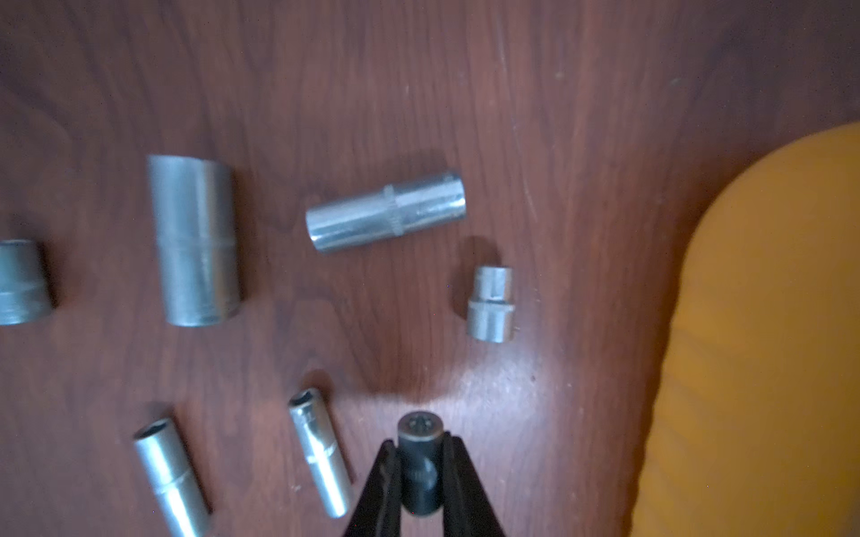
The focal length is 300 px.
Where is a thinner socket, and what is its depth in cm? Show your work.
Location: (413, 206)
Opposite edges: (309, 234), (464, 190)
Span in the image = sqrt((464 - 309)**2 + (234 - 190)**2) = 161 px
Real span ~ 4.7 cm
Distance = focal length * real span / span in the image = 300 * 4.7 / 161 = 8.8 cm
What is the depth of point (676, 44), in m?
0.093
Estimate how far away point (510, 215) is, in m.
0.103
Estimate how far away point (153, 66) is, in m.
0.093
